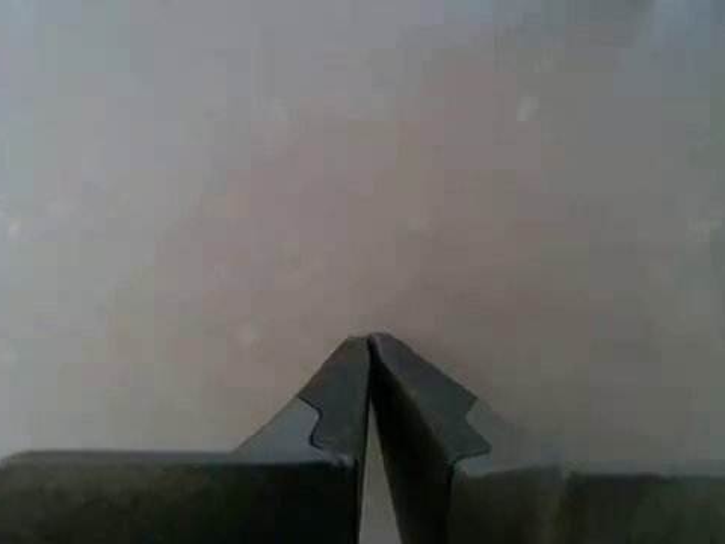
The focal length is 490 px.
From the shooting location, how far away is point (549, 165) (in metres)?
0.106

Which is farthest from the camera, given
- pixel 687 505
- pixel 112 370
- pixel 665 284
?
pixel 112 370

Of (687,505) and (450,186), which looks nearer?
(687,505)

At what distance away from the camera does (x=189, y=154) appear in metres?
0.126

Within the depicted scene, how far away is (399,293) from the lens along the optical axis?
10.7 cm

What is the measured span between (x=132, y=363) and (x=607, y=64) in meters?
0.129

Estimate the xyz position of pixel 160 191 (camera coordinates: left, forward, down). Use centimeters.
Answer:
(5.3, 12.5, -2.1)

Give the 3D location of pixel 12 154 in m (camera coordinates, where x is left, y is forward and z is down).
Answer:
(0.105, 0.139, -0.035)

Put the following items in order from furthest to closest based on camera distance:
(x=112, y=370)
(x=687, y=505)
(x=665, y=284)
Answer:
(x=112, y=370)
(x=665, y=284)
(x=687, y=505)

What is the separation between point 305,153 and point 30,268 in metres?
0.084

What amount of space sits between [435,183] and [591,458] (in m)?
0.063

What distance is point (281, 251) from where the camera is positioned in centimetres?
11.5

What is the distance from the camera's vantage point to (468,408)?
0.072 m

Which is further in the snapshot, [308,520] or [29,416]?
[29,416]

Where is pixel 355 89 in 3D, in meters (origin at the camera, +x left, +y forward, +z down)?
(0.002, 0.119, -0.044)

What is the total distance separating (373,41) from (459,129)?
3.2cm

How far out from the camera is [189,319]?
0.116m

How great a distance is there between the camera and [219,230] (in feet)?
0.392

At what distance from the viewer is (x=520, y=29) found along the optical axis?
11.3 centimetres

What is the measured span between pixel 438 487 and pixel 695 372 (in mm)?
60

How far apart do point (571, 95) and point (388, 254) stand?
52 millimetres

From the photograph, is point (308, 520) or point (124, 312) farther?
point (124, 312)

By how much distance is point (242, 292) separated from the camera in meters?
0.115
